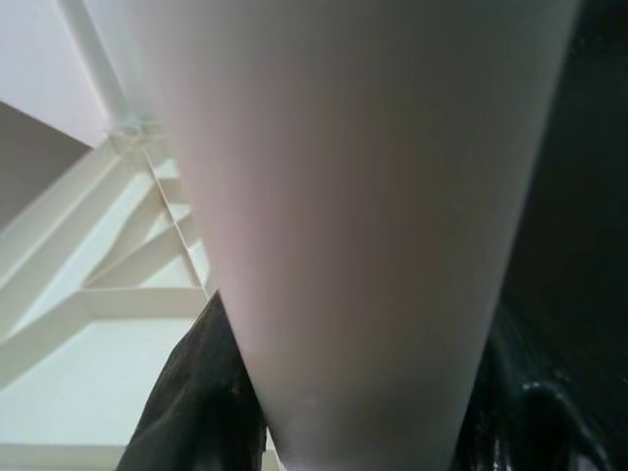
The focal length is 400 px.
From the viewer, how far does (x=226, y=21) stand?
47 millimetres

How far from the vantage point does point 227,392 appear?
0.190 feet

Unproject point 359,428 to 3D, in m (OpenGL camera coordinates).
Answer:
(0.007, -0.029, -0.059)

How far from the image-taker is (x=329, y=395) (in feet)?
0.187

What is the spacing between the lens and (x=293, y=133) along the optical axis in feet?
0.175

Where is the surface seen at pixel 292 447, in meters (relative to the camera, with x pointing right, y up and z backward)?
(-0.003, -0.035, -0.064)

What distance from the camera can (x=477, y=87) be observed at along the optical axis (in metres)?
0.050

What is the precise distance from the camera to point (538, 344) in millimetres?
60

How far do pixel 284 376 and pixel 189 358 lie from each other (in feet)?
0.050

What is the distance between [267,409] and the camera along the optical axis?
0.063 m

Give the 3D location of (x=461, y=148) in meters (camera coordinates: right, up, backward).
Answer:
(0.020, 0.011, -0.054)

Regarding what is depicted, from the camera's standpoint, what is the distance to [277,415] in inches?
2.45

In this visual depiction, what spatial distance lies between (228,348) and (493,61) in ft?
0.178

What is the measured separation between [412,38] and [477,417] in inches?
2.17

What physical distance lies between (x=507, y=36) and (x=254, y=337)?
51 millimetres

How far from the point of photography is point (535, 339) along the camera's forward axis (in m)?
0.061

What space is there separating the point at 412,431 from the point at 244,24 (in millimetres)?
61
